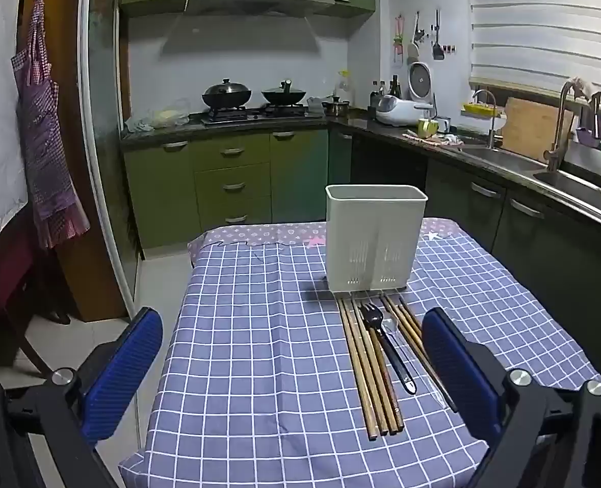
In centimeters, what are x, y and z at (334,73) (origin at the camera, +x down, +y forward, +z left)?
(-139.0, 228.4, -28.5)

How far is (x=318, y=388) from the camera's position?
0.335 metres

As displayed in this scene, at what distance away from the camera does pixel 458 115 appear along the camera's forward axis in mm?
1564

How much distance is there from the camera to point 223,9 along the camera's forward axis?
5.391 feet

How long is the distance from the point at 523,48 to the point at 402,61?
3.034ft

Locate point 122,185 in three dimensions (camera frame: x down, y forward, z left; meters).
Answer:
(-0.326, 1.573, 1.020)

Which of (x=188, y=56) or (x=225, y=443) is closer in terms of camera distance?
(x=225, y=443)

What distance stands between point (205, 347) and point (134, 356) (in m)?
0.322

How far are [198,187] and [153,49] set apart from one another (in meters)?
1.094

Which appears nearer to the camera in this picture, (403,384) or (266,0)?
(403,384)

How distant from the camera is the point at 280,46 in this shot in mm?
2028

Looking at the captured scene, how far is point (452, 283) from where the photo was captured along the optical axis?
0.508 meters

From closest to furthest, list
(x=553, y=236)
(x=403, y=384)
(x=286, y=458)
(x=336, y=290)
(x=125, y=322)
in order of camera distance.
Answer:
(x=286, y=458)
(x=403, y=384)
(x=336, y=290)
(x=553, y=236)
(x=125, y=322)

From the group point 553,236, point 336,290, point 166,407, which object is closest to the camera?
point 166,407

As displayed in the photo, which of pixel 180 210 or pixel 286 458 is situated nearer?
pixel 286 458

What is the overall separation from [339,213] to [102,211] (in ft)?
3.557

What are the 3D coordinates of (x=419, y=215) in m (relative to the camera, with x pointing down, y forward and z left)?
(-0.039, 0.433, -0.174)

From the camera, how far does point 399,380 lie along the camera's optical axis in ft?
1.114

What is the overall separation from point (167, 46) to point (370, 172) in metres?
1.640

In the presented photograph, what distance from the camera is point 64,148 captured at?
3.100 ft

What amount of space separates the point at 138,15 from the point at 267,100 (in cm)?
119.1

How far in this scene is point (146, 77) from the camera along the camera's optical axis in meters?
1.772

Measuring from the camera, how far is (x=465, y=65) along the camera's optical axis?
55.71 inches
